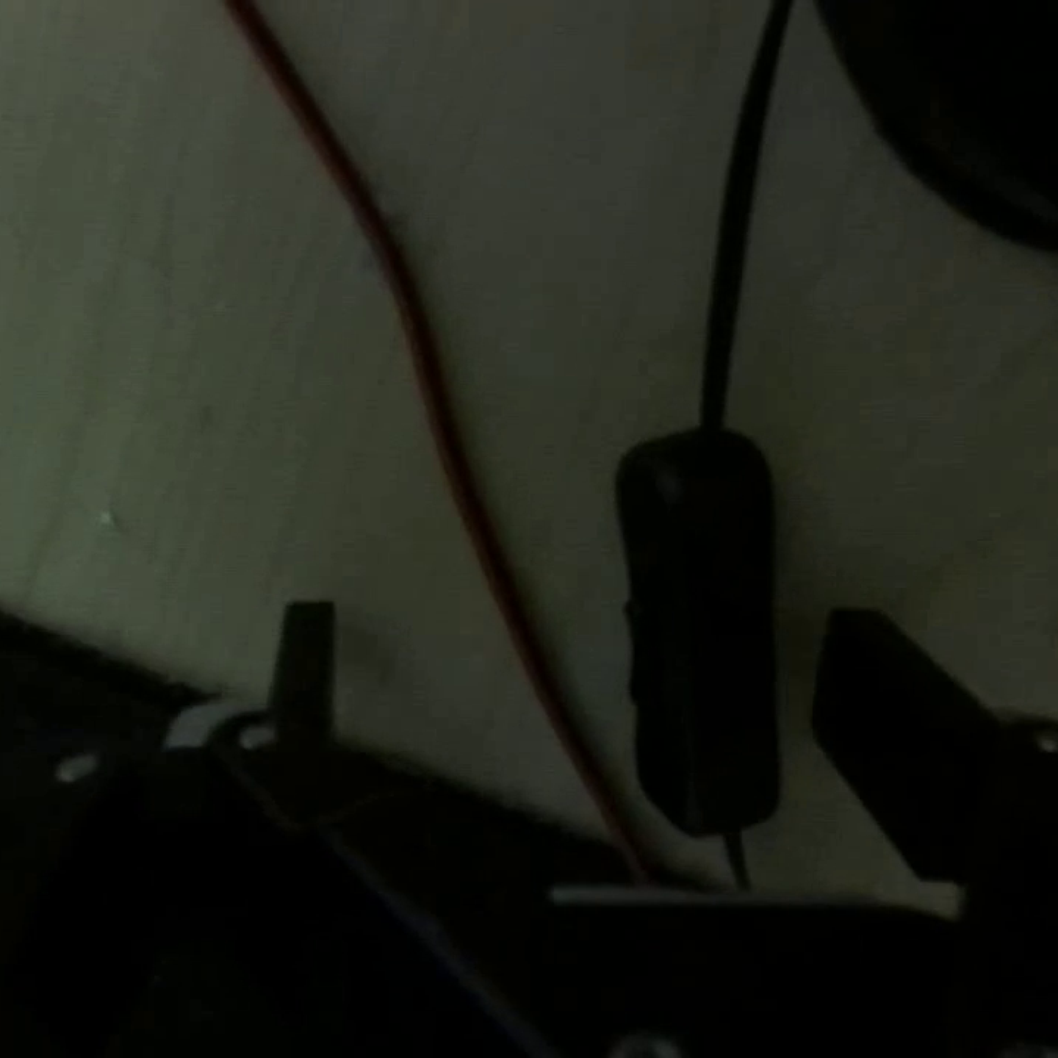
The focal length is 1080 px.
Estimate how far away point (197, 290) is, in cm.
14.7
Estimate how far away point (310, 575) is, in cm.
16.1
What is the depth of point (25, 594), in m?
0.161
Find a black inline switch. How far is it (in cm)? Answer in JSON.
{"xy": [692, 475], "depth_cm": 14.4}
